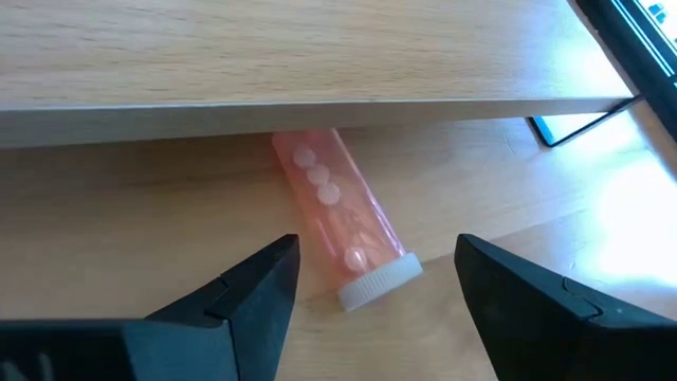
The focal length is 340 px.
Operator: Homework: in the wrist camera image, how far above or below the gripper axis is the white cap at 378,285? Answer in a sentence.
Robot: In the gripper frame, the white cap at 378,285's up/down displacement from the approach line is 0.6 inches down.
Operator: How much reach is still needed along the approach axis to get level with the white cap at 378,285? Answer in a sentence.
Robot: To be level with the white cap at 378,285, the gripper must still advance 0.2 inches.
Operator: How far should you strafe to line up with the white cap at 378,285? Answer in a sentence.
Robot: The left/right gap between the gripper fingers and the white cap at 378,285 measures 0.1 inches to the right.
